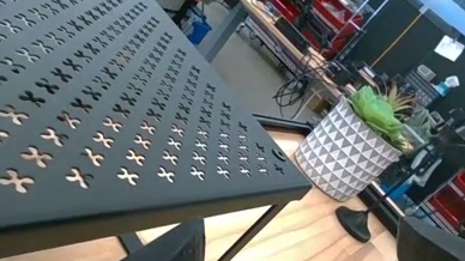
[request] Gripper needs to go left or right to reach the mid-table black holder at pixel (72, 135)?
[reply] left
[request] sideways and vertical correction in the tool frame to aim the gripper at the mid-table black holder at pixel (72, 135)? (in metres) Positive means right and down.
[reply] (-0.068, -0.026)
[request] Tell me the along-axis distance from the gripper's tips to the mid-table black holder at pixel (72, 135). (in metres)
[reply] 0.013
